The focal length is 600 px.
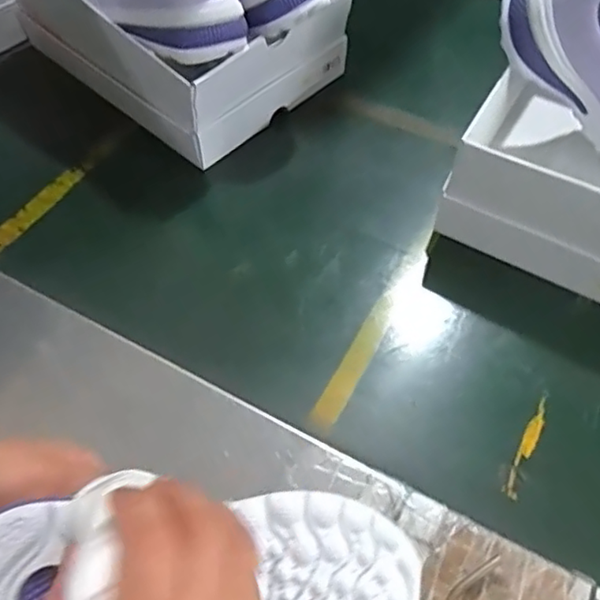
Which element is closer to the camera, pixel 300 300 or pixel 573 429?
pixel 573 429

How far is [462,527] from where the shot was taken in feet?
1.323

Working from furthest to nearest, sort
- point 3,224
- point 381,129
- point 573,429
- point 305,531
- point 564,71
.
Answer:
1. point 381,129
2. point 3,224
3. point 564,71
4. point 573,429
5. point 305,531

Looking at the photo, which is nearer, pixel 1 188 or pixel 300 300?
pixel 300 300

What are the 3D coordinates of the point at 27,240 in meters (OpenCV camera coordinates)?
(-0.256, -0.057, 0.578)

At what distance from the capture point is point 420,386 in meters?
0.488

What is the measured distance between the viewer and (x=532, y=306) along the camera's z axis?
21.10 inches

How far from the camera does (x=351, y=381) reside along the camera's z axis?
1.605ft

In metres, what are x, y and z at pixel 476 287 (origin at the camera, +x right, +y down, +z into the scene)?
(0.161, -0.012, 0.544)

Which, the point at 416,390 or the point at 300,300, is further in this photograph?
the point at 300,300

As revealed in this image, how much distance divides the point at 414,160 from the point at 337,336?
0.752 ft

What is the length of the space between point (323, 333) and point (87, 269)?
0.224 metres

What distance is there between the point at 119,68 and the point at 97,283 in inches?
11.23

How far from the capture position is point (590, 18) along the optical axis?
484 millimetres

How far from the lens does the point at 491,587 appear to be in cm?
38.6

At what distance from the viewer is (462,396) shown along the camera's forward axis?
486 mm

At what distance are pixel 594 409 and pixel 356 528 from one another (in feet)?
0.827

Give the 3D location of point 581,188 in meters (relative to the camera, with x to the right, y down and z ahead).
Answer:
(0.220, -0.088, 0.460)

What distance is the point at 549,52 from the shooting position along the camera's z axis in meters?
0.519

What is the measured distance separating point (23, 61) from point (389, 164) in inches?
18.34

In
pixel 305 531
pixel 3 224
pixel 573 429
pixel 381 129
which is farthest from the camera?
pixel 381 129

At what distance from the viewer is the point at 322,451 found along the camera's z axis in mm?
433

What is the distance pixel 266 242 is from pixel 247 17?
0.213 meters
